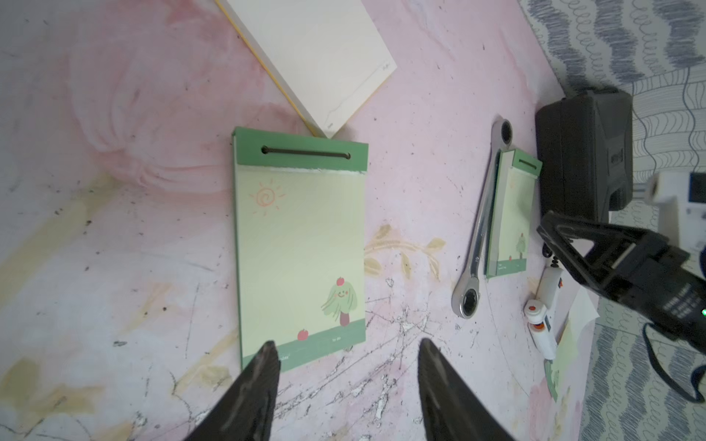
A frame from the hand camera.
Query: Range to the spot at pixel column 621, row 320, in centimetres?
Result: 60.4 centimetres.
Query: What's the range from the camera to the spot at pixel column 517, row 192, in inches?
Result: 12.2 inches.
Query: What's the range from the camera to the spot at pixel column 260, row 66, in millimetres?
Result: 160 millimetres.
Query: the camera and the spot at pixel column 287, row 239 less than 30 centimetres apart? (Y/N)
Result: Y.
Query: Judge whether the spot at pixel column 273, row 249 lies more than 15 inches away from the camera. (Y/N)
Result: N.
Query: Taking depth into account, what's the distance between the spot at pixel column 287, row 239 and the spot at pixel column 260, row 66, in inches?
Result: 4.2 inches.
